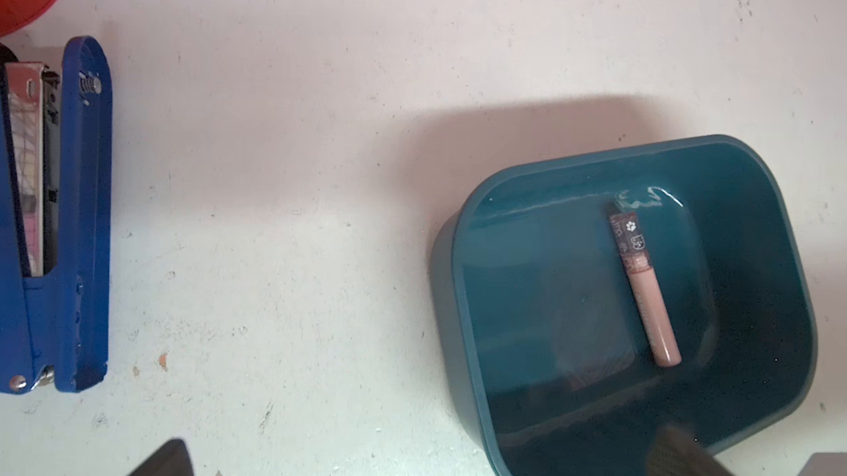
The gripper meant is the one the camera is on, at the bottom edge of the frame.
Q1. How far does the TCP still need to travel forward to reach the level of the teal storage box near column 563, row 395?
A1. Looks like 14.5 cm.

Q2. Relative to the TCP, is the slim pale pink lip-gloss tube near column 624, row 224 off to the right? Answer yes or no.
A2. Yes.

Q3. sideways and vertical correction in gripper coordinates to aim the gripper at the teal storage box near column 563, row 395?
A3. It's 10.4 cm right and 14.1 cm down.

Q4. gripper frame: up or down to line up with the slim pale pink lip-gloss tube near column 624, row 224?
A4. It's down.

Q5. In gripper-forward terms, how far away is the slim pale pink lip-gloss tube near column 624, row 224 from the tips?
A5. 21.7 cm in the pointing direction.

